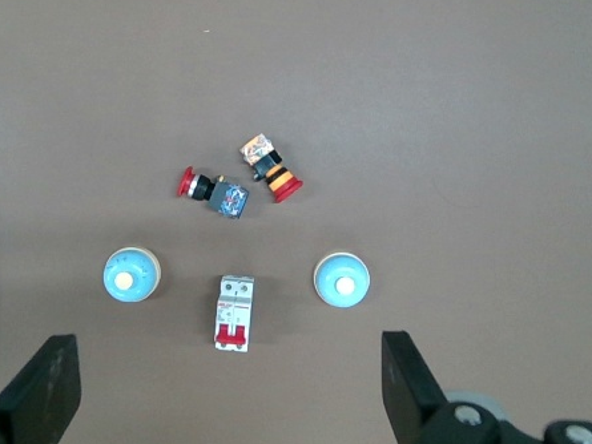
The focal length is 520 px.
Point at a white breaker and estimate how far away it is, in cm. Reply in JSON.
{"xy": [236, 289], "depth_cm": 56.8}
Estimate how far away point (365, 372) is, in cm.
60.5
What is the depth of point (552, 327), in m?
0.600
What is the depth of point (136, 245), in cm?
61.2
